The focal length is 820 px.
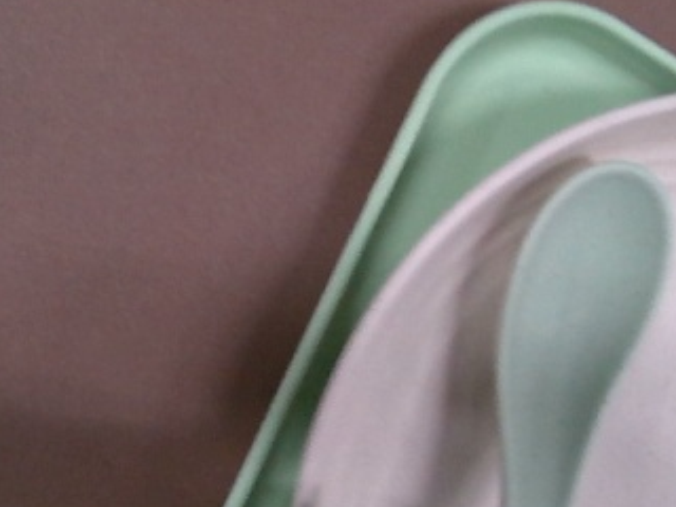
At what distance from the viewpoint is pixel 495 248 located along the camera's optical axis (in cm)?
18.3

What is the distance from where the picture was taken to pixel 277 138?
6.92 inches

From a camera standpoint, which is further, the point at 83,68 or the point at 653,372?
the point at 653,372

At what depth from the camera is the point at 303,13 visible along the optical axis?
176 mm

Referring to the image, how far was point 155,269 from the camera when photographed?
0.171 m

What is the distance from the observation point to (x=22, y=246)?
0.541 feet

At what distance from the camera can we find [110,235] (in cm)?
16.9

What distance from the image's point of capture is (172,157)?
0.171 m

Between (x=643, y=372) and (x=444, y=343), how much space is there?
5.5cm

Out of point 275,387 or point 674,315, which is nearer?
point 275,387

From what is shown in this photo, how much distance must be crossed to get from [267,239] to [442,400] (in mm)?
55

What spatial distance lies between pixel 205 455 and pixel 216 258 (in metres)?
0.043

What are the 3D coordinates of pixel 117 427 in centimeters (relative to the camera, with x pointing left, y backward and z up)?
(4.6, -17.2, -3.7)

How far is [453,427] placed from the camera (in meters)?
0.188

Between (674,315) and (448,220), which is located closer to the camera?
(448,220)

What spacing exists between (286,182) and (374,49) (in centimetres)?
3.5

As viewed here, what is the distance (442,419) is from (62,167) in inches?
3.90

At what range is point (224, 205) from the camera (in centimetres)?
17.4

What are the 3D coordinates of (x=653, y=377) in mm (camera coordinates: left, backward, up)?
(-79, -202, -31)

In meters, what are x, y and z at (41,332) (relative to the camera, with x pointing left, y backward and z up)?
(0.060, -0.167, -0.016)

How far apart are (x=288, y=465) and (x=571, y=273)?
77mm
